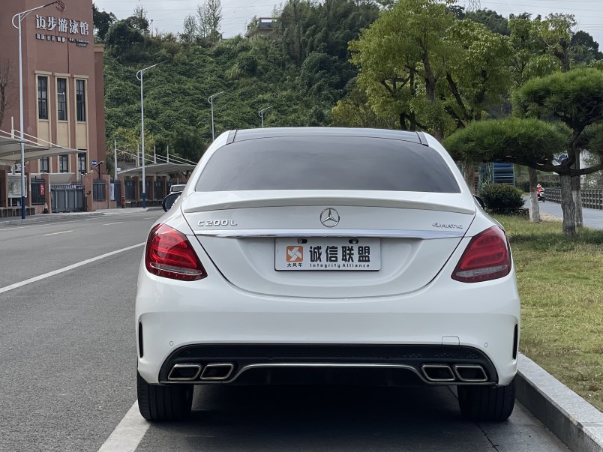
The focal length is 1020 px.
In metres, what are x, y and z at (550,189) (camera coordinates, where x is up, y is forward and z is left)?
(2.78, 76.81, -18.88)

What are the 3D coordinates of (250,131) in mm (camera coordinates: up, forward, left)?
(576, 6226, 313)

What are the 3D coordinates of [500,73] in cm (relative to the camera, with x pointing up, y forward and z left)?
(564, 3733, -735)

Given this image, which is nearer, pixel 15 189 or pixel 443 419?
pixel 443 419

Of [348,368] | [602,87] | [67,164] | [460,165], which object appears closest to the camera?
[348,368]

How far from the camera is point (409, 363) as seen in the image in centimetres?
478

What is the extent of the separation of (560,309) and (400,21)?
101ft

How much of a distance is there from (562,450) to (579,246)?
12877 mm

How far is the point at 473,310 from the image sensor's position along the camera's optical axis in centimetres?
480

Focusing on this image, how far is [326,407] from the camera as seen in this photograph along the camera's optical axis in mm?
6017

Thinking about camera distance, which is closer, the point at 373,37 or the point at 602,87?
the point at 602,87

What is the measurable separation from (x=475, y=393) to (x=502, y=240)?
935mm

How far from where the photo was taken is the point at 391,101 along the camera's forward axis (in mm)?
41452

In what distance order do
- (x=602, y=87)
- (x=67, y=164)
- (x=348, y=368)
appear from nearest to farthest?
(x=348, y=368)
(x=602, y=87)
(x=67, y=164)

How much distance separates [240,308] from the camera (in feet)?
15.6

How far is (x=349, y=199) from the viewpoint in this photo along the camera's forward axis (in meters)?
4.89

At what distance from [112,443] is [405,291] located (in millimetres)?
1657

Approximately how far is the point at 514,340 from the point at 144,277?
1838mm

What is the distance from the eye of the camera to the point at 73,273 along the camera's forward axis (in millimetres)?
14589

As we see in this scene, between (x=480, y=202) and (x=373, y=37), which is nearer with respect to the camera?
(x=480, y=202)

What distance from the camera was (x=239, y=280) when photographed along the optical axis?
483 cm

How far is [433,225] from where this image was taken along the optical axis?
16.0ft

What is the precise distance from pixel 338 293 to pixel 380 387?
81.7 inches
